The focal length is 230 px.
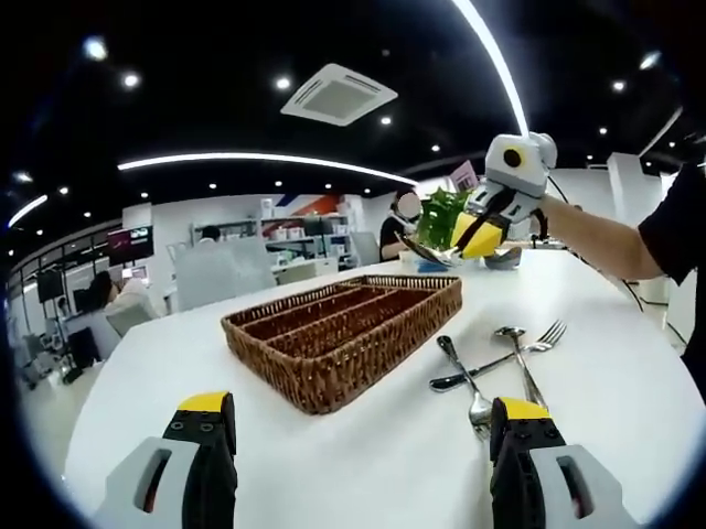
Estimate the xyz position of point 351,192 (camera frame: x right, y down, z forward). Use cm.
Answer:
(-33.2, -218.2, 516.8)

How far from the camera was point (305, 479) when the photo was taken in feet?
0.324

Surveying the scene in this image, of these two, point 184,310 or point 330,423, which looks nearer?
point 330,423

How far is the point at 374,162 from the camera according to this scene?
13.238ft

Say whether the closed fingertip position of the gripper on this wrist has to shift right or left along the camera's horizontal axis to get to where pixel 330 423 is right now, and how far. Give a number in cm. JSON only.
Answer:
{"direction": "left", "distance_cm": 2.4}

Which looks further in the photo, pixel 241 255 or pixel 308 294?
pixel 241 255

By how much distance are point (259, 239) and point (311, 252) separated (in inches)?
121.37

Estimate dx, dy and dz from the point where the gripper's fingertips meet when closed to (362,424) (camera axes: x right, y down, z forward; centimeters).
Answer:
(0.0, 5.3, 2.7)

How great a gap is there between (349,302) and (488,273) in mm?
513

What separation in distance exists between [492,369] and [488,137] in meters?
4.290

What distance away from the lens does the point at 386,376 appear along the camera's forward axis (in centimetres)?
21.7

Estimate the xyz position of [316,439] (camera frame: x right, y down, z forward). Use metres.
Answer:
(-0.035, 0.110, 0.138)

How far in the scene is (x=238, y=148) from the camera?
8.523 feet

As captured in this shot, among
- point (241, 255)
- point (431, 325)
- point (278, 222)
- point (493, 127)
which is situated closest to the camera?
point (431, 325)

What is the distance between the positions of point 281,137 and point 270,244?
1851 mm

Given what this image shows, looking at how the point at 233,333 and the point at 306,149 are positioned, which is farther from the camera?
the point at 306,149

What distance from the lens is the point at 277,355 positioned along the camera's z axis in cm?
17.4

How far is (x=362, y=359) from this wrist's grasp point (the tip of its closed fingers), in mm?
69

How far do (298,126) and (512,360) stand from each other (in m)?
3.358

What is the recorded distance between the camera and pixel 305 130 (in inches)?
103.80

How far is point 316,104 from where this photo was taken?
179.5 cm

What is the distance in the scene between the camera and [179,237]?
3.143 metres

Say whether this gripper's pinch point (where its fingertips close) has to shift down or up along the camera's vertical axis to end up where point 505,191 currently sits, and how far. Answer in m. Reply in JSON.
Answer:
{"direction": "up", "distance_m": 0.164}

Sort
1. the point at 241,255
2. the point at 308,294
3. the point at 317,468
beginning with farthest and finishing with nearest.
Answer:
the point at 241,255, the point at 308,294, the point at 317,468

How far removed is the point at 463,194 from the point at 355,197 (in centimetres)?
487.3

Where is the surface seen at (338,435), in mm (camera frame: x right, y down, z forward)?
(-20, 108, 141)

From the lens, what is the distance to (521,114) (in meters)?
1.928
